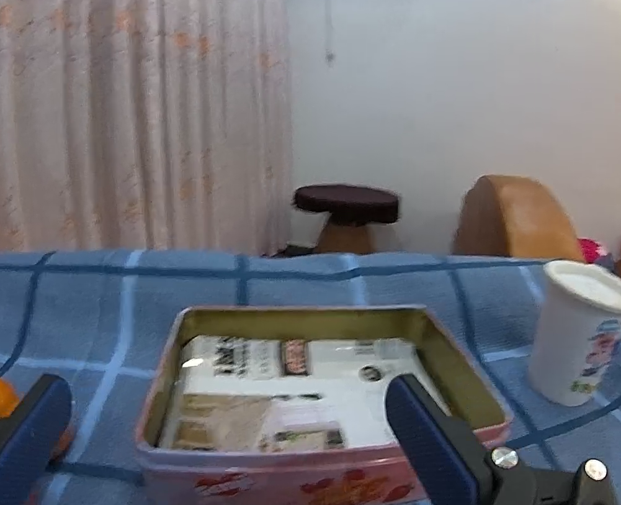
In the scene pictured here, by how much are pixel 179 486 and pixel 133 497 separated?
1.51 inches

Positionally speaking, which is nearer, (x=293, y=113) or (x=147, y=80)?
(x=147, y=80)

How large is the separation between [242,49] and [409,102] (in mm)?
1081

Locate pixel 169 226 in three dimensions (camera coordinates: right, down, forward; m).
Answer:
(-0.594, -0.114, 1.531)

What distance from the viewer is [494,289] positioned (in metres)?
0.357

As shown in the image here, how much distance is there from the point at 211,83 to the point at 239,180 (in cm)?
57.0

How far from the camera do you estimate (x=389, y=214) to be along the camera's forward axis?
2.025 meters

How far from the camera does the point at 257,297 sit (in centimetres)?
32.6

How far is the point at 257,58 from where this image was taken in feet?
6.679

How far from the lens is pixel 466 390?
22.7 cm

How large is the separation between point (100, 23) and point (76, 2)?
13.2cm

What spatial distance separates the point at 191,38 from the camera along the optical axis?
1.476 metres

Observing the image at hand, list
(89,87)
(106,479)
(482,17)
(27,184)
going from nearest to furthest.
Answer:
1. (106,479)
2. (27,184)
3. (89,87)
4. (482,17)

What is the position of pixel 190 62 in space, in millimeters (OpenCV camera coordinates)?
(-500, -867, 1505)

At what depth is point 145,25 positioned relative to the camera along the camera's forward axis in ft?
3.941

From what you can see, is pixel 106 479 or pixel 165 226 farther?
pixel 165 226

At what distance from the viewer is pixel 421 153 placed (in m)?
2.347
